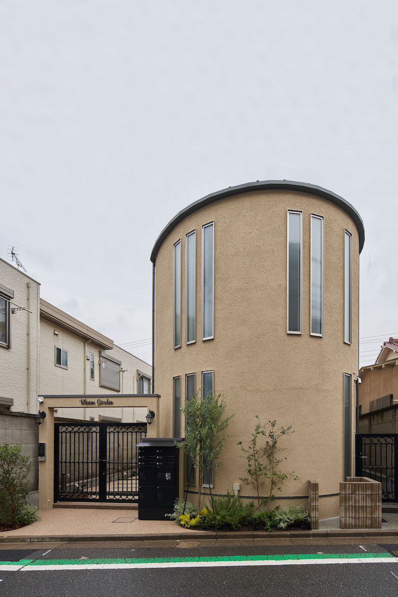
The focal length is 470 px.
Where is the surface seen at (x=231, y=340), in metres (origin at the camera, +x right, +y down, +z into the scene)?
(0.76, 0.99, 11.03)

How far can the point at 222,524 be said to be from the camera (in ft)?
31.7

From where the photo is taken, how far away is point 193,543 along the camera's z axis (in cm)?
904

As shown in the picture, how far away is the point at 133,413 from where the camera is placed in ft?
92.9

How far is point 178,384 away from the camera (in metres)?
12.5

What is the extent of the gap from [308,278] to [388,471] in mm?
7184

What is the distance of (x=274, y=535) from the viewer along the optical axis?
9.20m

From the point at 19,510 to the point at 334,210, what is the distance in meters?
10.3

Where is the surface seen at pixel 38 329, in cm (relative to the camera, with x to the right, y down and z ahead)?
(-585, 114, 1715)

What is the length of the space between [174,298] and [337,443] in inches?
226

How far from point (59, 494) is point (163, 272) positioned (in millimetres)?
6970

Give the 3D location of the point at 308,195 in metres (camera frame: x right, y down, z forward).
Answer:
(2.67, -2.50, 11.44)

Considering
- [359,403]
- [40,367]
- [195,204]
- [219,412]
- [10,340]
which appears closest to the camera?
[219,412]

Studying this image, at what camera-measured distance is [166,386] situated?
13221 millimetres

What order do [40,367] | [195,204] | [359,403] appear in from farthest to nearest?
[359,403] > [40,367] > [195,204]

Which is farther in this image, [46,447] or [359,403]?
[359,403]

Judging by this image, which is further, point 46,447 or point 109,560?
point 46,447

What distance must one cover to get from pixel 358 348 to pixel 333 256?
2.64 metres

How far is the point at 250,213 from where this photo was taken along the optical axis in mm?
11322

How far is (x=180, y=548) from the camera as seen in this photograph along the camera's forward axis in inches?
344

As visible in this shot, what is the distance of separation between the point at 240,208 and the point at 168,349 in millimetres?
4545

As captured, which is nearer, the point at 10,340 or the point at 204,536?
the point at 204,536

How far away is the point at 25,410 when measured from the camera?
1618cm
